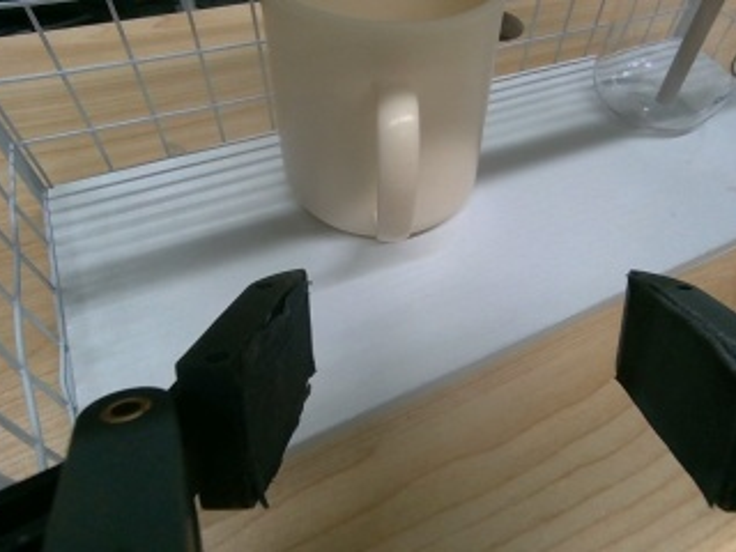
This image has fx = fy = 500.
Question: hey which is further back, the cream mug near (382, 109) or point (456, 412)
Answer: Point (456, 412).

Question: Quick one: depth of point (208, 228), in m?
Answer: ~0.213m.

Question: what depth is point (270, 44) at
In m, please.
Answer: ~0.167m.

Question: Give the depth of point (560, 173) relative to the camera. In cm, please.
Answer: ~23.4cm.

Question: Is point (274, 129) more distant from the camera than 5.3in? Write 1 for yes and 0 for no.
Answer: 1

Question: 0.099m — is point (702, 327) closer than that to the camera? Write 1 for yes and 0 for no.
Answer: 1

